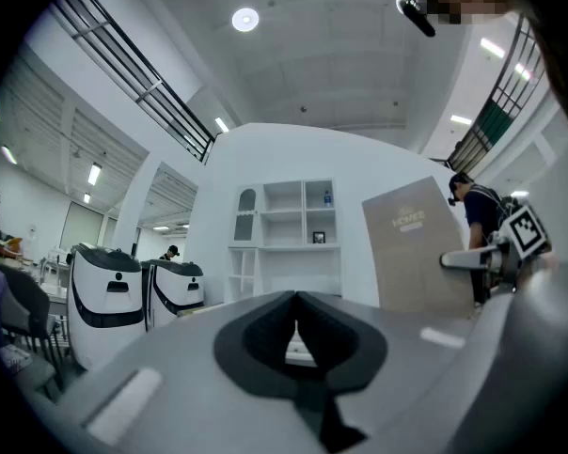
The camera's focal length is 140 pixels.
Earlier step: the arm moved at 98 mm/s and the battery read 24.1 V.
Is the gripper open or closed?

The gripper looks closed or nearly so, with its black fingertips meeting.

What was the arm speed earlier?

98 mm/s

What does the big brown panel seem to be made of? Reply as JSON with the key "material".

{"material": "cardboard"}

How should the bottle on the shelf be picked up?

Grip it gently and keep it upright.

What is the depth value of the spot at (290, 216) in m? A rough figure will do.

1.4 m

